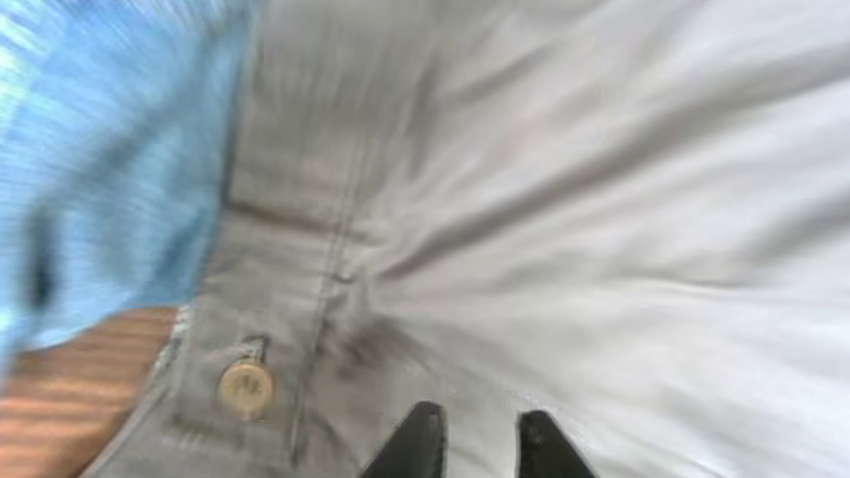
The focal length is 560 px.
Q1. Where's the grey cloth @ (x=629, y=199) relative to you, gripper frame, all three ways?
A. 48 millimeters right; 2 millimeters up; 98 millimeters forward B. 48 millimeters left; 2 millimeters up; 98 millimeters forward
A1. A

